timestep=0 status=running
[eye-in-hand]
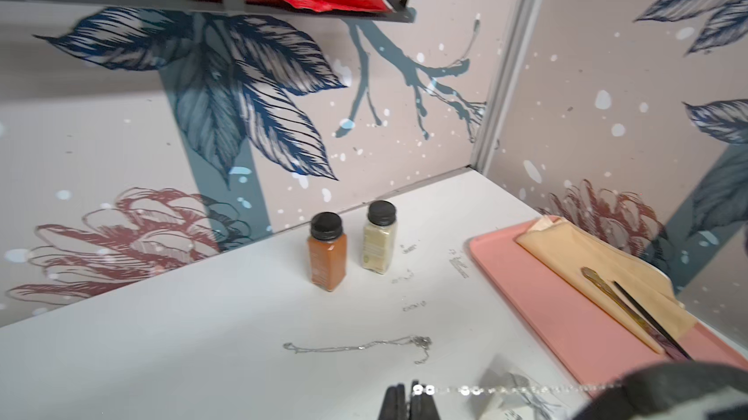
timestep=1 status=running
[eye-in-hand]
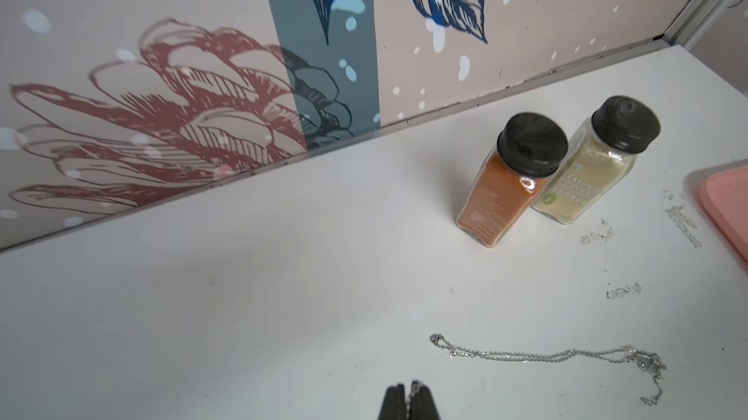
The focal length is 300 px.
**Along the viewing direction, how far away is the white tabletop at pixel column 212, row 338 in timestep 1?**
21.4 centimetres.

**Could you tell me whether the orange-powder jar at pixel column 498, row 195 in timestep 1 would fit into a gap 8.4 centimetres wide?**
Yes.

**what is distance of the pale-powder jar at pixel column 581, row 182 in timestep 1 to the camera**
24.7 centimetres.

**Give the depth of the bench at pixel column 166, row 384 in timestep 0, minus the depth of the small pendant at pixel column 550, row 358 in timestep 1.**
9.2 centimetres.

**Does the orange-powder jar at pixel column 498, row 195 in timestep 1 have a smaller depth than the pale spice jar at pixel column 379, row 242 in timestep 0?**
Yes.

